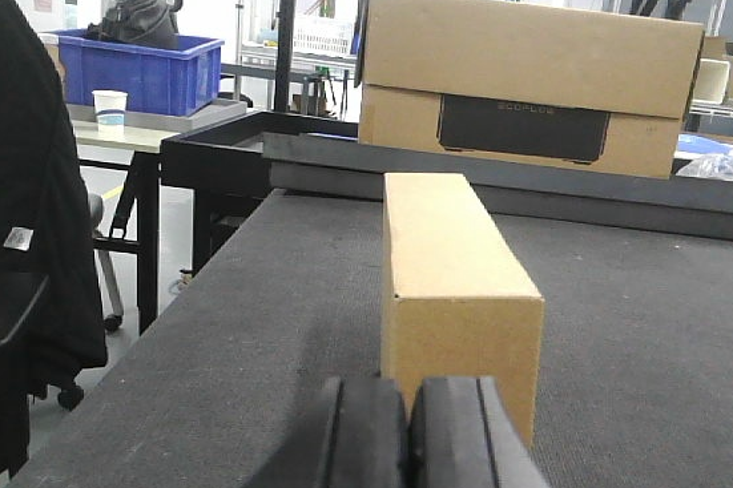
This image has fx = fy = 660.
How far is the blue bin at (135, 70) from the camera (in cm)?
153.3
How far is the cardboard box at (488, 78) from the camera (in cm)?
94.2
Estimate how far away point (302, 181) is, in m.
0.954
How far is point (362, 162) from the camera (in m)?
0.940
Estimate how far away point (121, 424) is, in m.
0.397
